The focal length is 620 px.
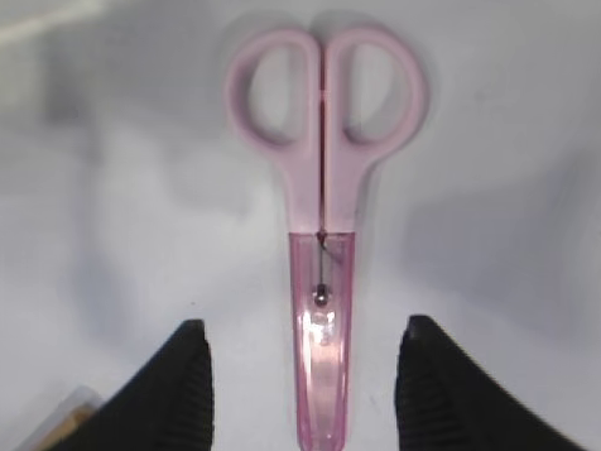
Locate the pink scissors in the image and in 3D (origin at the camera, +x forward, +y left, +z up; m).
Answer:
[323,216], at (0.173, -0.007, 0.002)

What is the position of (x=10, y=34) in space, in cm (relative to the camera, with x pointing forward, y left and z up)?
(16.9, 7.9, 5.2)

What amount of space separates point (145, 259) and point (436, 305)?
0.085m

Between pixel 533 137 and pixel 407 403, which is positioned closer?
pixel 407 403

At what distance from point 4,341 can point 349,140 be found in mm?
118

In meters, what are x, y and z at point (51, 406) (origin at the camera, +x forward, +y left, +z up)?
(0.190, 0.075, -0.054)

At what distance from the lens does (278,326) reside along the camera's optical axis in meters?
0.182

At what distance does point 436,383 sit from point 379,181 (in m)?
0.087

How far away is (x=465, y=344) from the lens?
0.181 metres

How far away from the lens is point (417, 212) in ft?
0.568

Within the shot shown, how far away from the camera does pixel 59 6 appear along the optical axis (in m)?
0.167

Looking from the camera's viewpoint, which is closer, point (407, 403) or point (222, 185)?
point (407, 403)

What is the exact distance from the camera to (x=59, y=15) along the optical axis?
0.167 m

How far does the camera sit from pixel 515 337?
0.179 metres

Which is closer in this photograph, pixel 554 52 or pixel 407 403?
pixel 407 403

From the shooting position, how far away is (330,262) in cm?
17.5

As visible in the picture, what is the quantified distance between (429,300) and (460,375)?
8.5 cm

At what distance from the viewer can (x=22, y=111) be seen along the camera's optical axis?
0.173 metres
